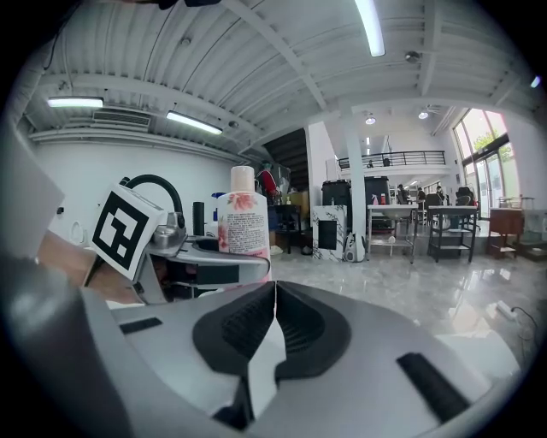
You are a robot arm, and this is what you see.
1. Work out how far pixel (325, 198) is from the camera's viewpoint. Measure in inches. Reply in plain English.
Relative to the camera, pixel (325, 198) sits at a depth of 103.8 in.
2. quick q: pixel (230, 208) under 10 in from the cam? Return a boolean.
true
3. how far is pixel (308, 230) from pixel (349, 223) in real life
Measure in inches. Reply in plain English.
The direct distance between pixel (349, 223) and pixel (308, 230) works out to 34.3 in.
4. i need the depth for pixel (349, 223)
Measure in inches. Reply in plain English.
Pixel (349, 223) has a depth from the camera of 94.6 in.
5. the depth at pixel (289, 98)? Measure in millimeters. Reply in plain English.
Pixel (289, 98) is at a depth of 2037 mm.
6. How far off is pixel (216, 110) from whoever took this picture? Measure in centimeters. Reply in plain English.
Measured from the camera, pixel (216, 110) is 207.9 cm away.
